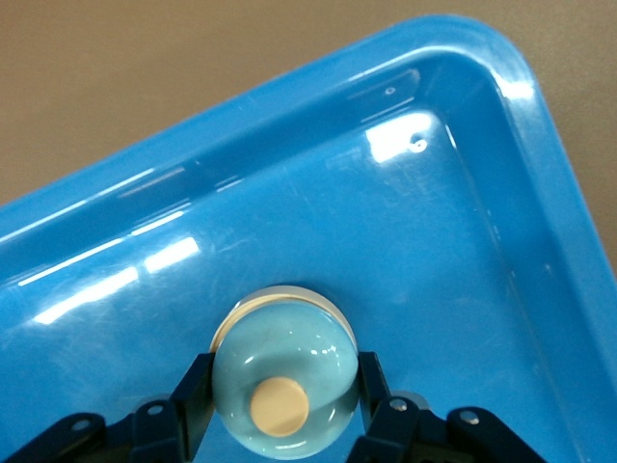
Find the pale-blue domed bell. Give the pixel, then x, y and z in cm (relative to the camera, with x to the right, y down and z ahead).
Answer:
(281, 381), at (-1.0, 5.0, 12.5)

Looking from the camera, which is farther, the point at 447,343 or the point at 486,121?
the point at 447,343

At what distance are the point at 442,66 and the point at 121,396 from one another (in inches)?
7.99

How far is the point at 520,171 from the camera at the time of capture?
0.447 ft

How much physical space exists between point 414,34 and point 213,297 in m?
0.136

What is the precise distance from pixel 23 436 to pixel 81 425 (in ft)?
0.396

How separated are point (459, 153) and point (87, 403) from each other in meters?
0.211

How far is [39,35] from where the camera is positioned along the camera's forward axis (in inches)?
6.79

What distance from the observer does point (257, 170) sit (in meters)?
0.166

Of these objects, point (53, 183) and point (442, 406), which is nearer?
point (53, 183)

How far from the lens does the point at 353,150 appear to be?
0.165m

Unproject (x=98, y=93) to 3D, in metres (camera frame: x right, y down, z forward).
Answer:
(-0.099, -0.065, 0.172)

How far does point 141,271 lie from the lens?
0.571 ft

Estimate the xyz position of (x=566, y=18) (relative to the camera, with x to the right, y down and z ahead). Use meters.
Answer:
(0.109, -0.091, 0.158)

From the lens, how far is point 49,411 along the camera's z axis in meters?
0.182

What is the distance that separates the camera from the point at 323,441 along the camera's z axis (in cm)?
13.4

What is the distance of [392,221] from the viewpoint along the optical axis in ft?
0.543
